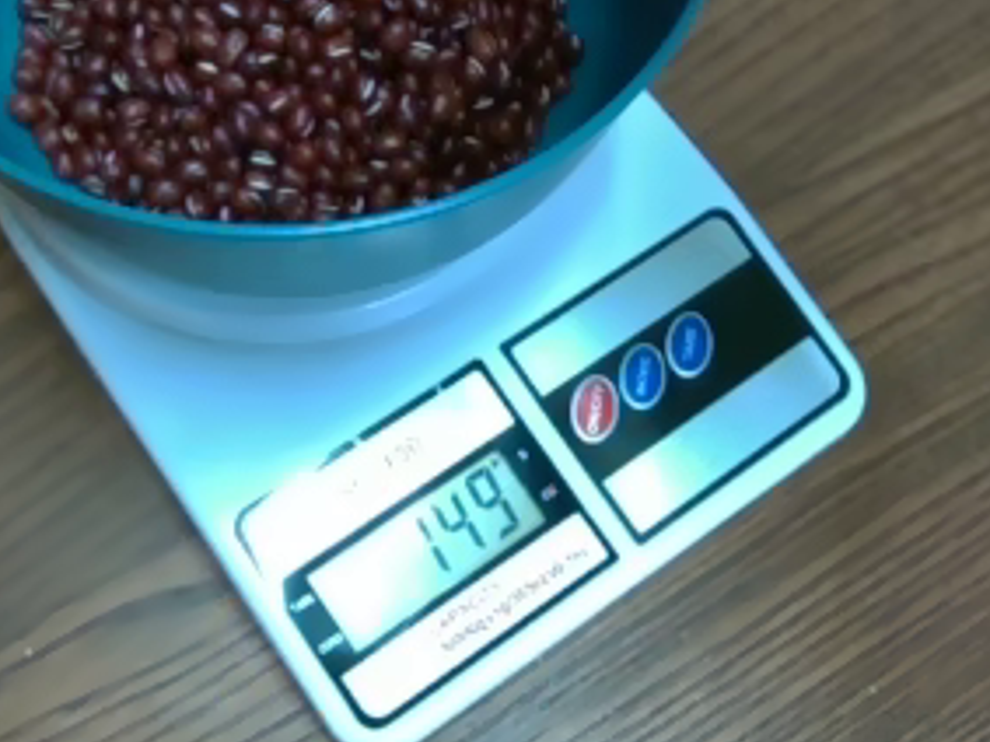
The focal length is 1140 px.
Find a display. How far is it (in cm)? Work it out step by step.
Position in the image: (456, 530)
Edge pixels: (333, 614), (523, 483)
Apparent size = sqrt((523 - 333)^2 + (614 - 483)^2) = 231 px
True size: about 5.1 cm
Distance = focal length * true size / apparent size = 1140 * 5.1 / 231 = 25.2 cm
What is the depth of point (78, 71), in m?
0.248
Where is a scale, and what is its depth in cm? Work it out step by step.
Position in the image: (449, 446)
Edge pixels: (172, 483), (690, 144)
Apparent size = sqrt((690 - 172)^2 + (483 - 144)^2) = 619 px
True size: about 14.9 cm
Distance = focal length * true size / apparent size = 1140 * 14.9 / 619 = 27.4 cm
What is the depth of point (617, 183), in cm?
27.6
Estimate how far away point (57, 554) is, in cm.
26.5
